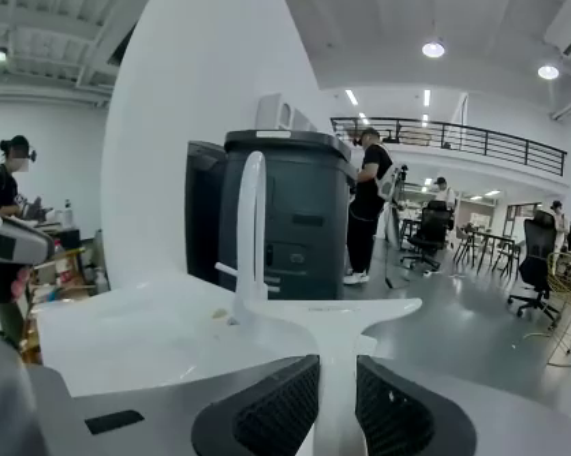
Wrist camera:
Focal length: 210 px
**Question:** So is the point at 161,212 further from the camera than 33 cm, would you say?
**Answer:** yes

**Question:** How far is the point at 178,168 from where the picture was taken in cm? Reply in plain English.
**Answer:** That's 70.0 cm.

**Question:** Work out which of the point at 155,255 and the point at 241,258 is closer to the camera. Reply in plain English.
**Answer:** That's the point at 241,258.

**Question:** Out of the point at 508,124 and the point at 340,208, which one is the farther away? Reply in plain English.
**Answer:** Farther: the point at 508,124

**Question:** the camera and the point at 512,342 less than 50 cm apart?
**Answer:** no

